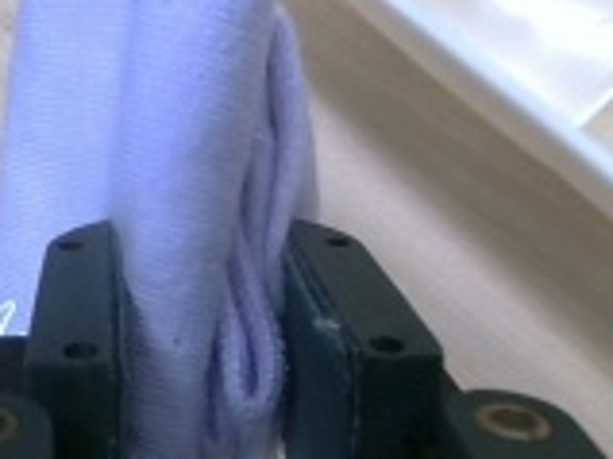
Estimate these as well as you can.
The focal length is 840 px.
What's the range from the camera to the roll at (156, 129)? Close to 0.085 m.
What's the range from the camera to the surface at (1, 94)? Close to 0.232 m.
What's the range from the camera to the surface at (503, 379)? Close to 0.196 m.
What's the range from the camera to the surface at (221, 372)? Close to 0.090 m.
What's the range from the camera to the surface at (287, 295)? Close to 0.096 m.
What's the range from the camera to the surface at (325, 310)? Close to 0.087 m.
